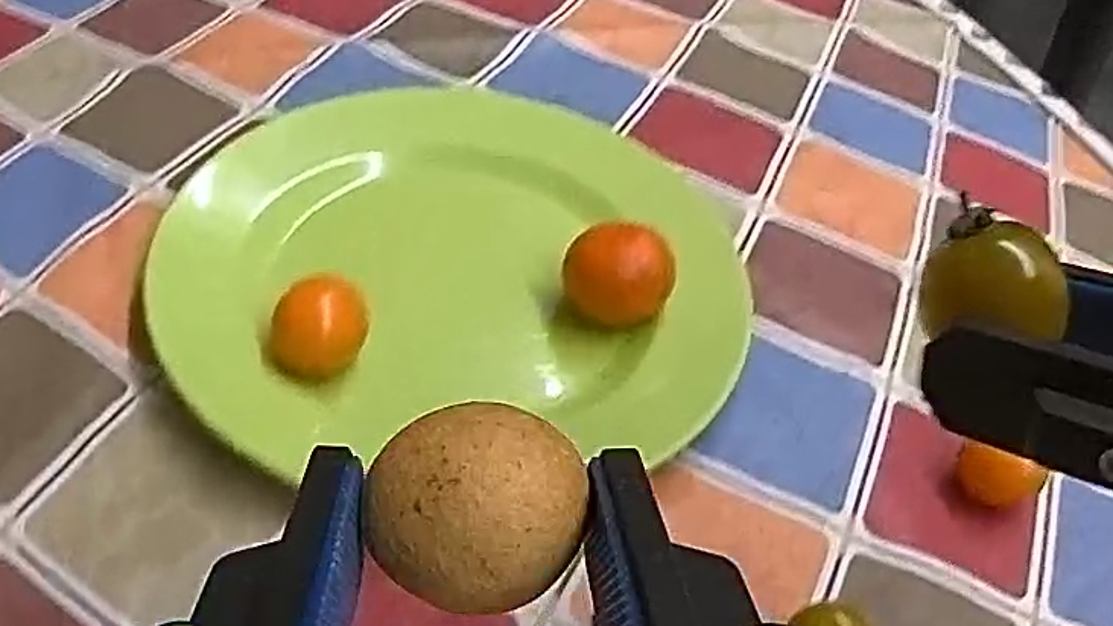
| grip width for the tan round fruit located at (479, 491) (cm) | 2.7 |
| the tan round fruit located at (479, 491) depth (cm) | 10.7 |
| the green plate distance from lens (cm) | 38.6 |
